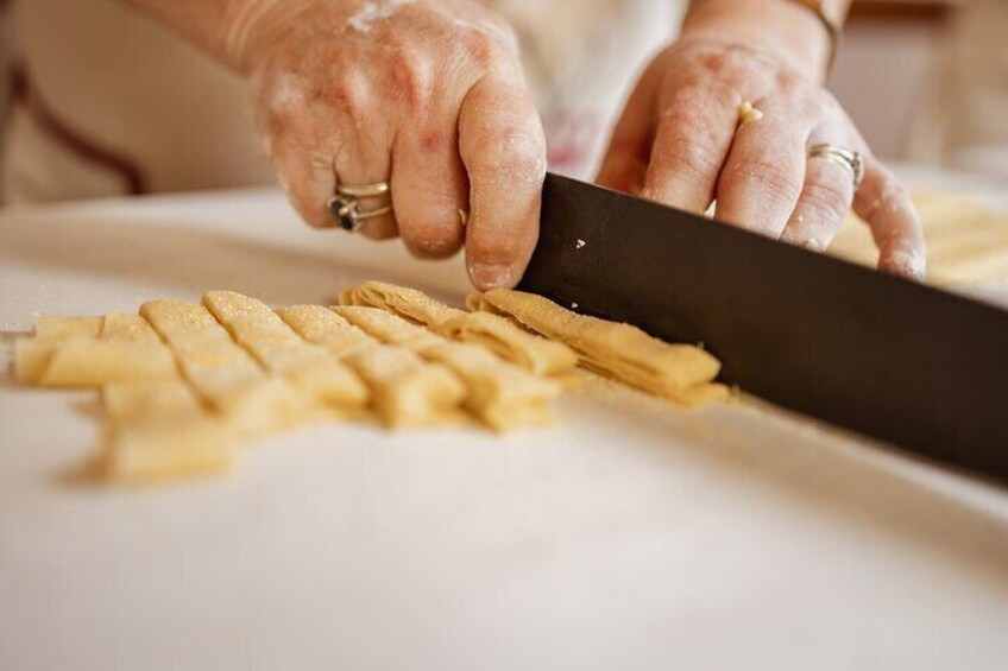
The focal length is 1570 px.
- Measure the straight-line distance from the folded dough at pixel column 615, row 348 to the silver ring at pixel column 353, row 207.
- Between the folded dough at pixel column 615, row 348 and the silver ring at pixel column 353, row 207, the distance is 10.7 cm.
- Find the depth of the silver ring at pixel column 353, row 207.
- The depth of the silver ring at pixel column 353, row 207 is 47.8 cm.
